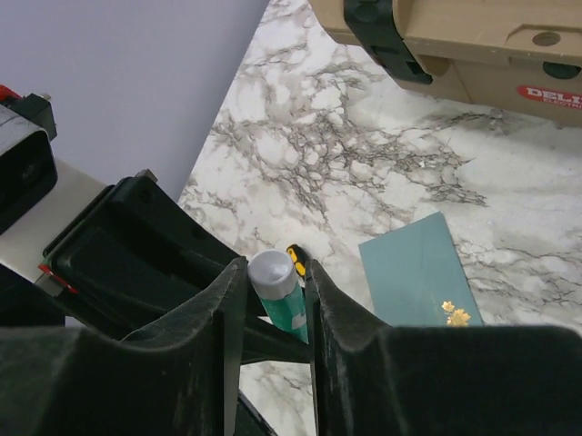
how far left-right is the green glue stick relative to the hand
0.4 centimeters left
